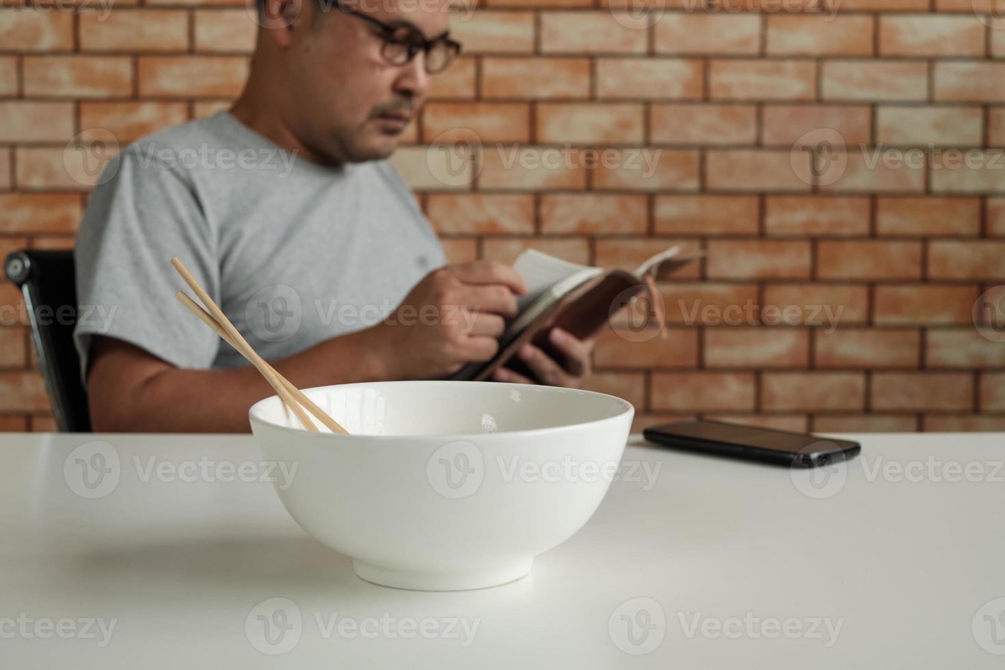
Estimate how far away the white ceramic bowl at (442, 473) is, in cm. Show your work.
Edges: (250, 425), (632, 425)
True span parallel to the image plane ≈ 17.5 cm
Span in the image = 632 − 250 = 382 px
Focal length ≈ 920 px
Depth = focal length × true span ÷ span in the image = 920 × 17.5 ÷ 382 = 42.1 cm
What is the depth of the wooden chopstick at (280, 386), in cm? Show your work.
Edges: (176, 293), (339, 434)
True span parallel to the image plane ≈ 12.0 cm
Span in the image = √((339 − 176)² + (434 − 293)²) = 216 px
Depth = focal length × true span ÷ span in the image = 920 × 12.0 ÷ 216 = 51.1 cm
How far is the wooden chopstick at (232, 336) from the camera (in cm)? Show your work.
Edges: (170, 260), (337, 432)
True span parallel to the image plane ≈ 13.1 cm
Span in the image = √((337 − 170)² + (432 − 260)²) = 240 px
Depth = focal length × true span ÷ span in the image = 920 × 13.1 ÷ 240 = 50.2 cm
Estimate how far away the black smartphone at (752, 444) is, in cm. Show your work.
Edges: (647, 427), (851, 459)
True span parallel to the image plane ≈ 17.9 cm
Span in the image = √((851 − 647)² + (459 − 427)²) = 206 px
Depth = focal length × true span ÷ span in the image = 920 × 17.9 ÷ 206 = 79.9 cm
